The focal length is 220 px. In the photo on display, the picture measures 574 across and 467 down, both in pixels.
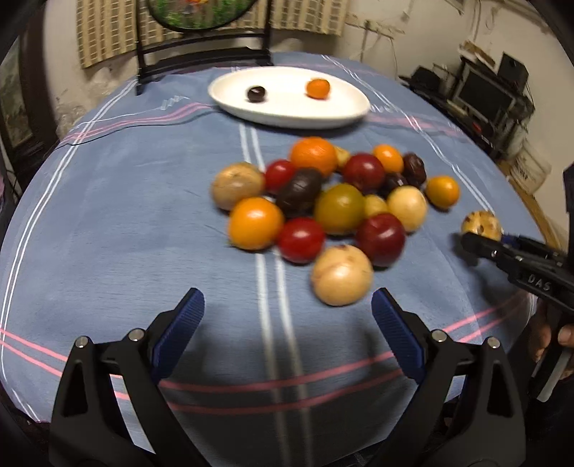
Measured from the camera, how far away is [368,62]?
1.008 metres

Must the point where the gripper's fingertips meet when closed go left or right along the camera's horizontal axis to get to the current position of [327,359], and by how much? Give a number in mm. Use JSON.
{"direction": "right", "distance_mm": 24}

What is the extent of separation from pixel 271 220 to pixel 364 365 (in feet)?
0.364

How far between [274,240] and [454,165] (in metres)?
0.331

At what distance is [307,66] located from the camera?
0.491 meters

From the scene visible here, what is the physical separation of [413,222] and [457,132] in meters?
0.418

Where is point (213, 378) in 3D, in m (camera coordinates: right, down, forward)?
(-0.042, 0.086, 0.100)

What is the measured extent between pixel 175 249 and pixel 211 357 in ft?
0.278

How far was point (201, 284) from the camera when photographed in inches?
5.45

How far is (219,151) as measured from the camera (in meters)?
0.227

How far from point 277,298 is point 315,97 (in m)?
0.334

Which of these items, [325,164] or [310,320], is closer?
[310,320]

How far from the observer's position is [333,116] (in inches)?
9.27

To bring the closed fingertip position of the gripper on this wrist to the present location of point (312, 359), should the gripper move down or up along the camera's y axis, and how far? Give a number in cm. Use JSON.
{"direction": "down", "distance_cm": 4.2}

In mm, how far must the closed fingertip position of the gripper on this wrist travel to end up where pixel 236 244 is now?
46

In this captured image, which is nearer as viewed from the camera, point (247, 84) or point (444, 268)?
point (444, 268)

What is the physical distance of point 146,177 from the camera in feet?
0.640

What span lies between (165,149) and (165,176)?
5.2 cm

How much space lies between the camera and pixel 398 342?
0.251 ft

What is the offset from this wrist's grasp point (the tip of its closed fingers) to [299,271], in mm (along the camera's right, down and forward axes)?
(9, -4, 22)

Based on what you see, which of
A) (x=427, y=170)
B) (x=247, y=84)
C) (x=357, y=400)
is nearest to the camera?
(x=357, y=400)

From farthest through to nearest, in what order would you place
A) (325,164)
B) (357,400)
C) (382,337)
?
1. (325,164)
2. (382,337)
3. (357,400)

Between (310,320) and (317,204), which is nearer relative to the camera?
(310,320)

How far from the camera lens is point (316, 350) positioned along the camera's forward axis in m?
0.117

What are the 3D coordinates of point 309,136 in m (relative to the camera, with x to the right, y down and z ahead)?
(0.028, -0.114, 0.258)

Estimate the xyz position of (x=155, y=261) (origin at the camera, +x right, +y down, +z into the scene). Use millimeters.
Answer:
(-98, 25, 144)

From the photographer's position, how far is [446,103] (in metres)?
0.844
